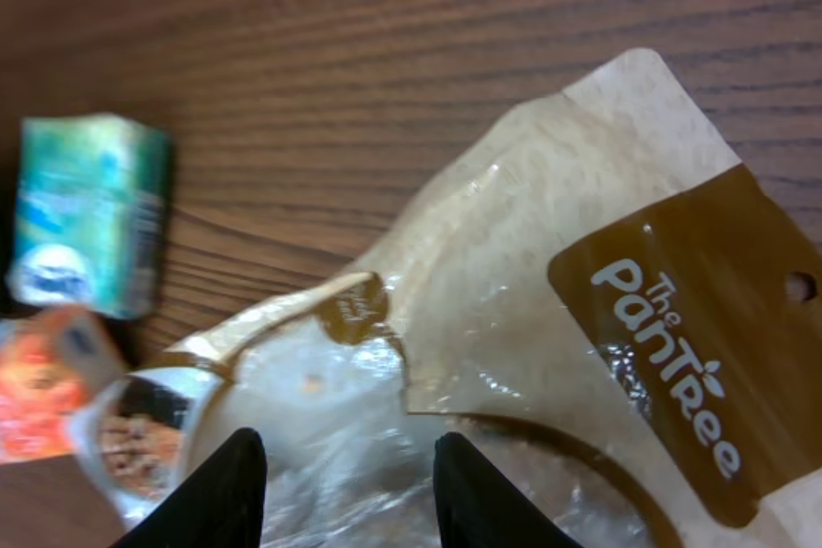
Need the farther of the beige-brown pouch at (588, 259) and the teal pack at (94, 158) from the camera. teal pack
What does the teal pack at (94, 158) measure across? In centimetres, please. Digits only. 5.6
Can you measure the beige-brown pouch at (588, 259) to the teal pack at (94, 158)? In centimetres, please. Digits only. 17.3
